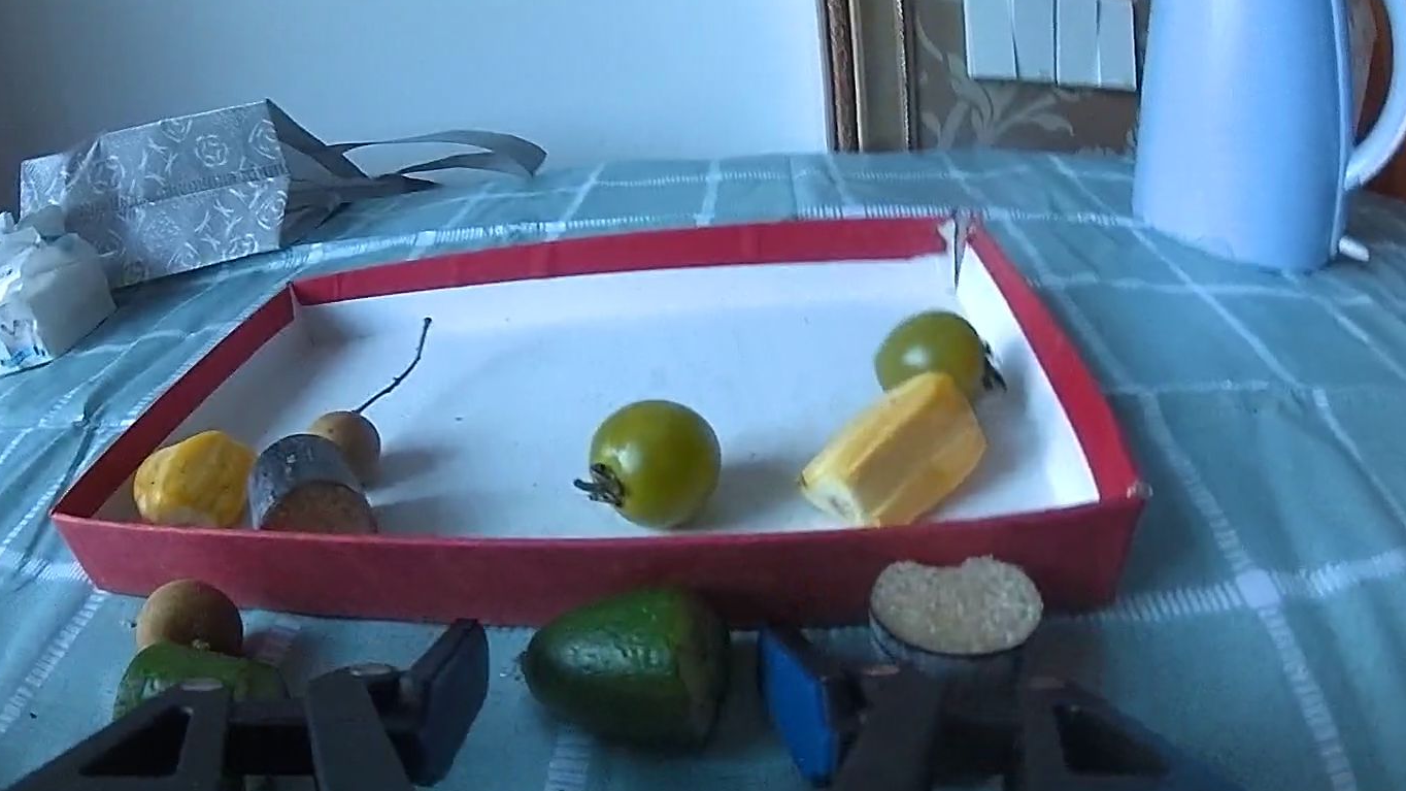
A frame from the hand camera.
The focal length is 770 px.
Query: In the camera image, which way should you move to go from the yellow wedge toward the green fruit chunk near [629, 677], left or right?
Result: Left
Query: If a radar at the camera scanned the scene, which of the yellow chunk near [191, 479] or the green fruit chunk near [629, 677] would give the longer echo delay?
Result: The yellow chunk
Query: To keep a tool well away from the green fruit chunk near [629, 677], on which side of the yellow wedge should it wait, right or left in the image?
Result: Right
